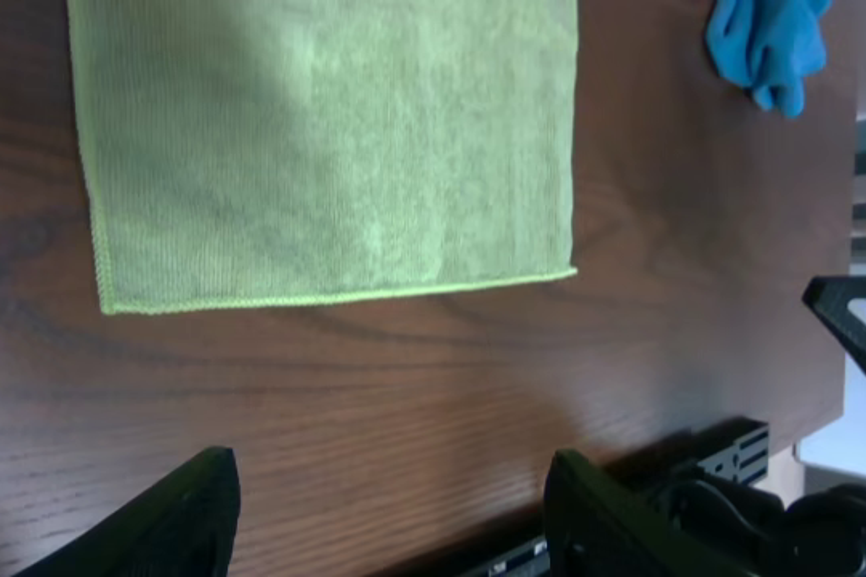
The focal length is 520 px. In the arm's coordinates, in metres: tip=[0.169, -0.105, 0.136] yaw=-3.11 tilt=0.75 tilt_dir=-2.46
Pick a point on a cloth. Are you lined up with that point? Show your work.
Cloth: pixel (327, 137)
Where the gripper would land if it went straight down: (169, 360)
Error right in the image: about 0.073 m
Error up in the image: about 0.103 m
Image right, in the arm's axes = (cos(yaw), sin(yaw)) = (cos(-3.11), sin(-3.11)) = (-1.000, -0.032)
Image up, in the arm's axes = (-sin(yaw), cos(yaw)) = (0.032, -1.000)
Move = error right * image right + error up * image up = 0.073 * (-1.000, -0.032) + 0.103 * (0.032, -1.000) = (-0.070, -0.105) m
New position = tip + move = (0.169, -0.105) + (-0.070, -0.105) = (0.099, -0.210) m
Length of the move = sqrt((-0.070)^2 + (-0.105)^2) = 0.126 m
Lined up (within 0.02 m)? 0.126 >= 0.02, so no
